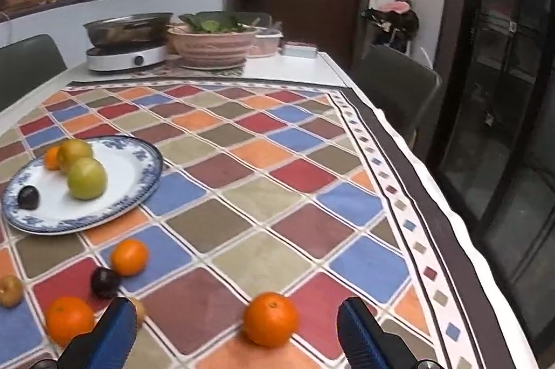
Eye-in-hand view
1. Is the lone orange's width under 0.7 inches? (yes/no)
No
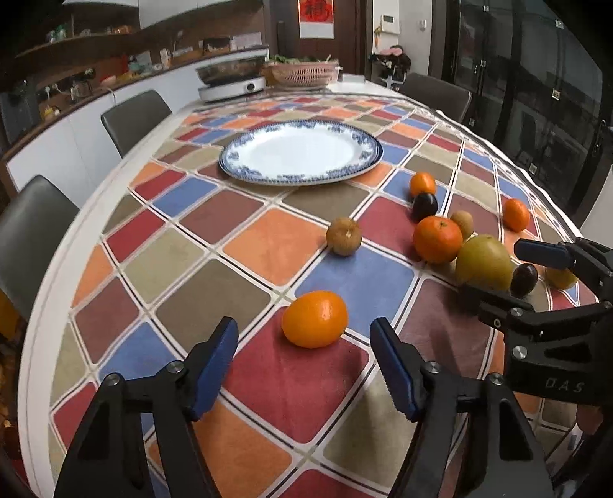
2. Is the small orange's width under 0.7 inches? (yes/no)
No
